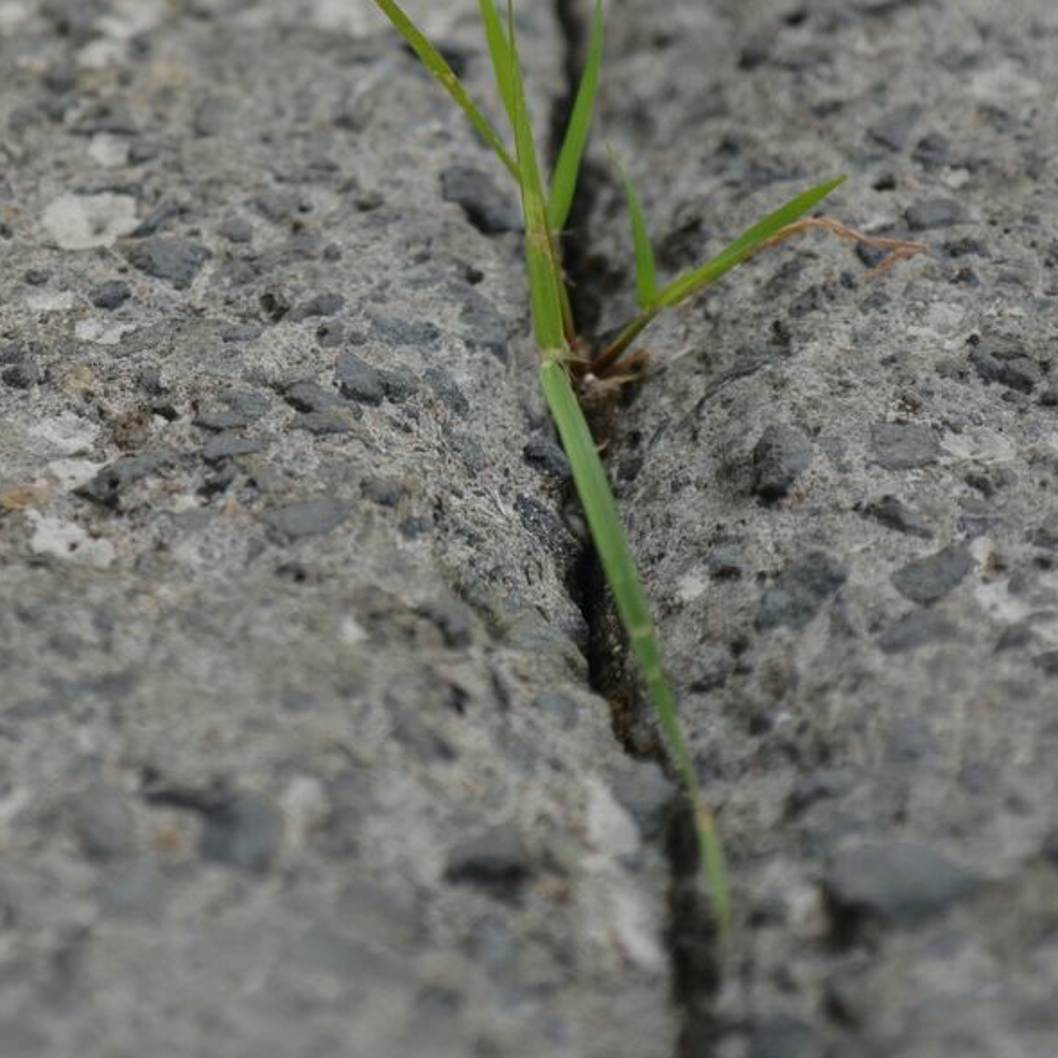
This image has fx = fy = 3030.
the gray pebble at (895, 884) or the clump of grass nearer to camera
gray pebble
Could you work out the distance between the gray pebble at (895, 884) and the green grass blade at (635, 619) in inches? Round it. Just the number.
1
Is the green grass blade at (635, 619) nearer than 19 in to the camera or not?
yes
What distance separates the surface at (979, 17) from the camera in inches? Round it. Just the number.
12
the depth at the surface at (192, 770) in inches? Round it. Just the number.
9
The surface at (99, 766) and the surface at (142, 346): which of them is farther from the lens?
surface at (142, 346)
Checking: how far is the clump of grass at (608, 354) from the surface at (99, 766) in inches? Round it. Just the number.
3
